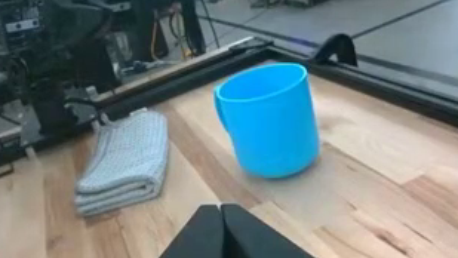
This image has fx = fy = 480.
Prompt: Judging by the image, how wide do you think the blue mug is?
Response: 8.2 cm

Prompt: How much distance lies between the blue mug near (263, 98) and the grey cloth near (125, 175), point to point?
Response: 17.3 cm

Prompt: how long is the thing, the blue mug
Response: 11.7 cm

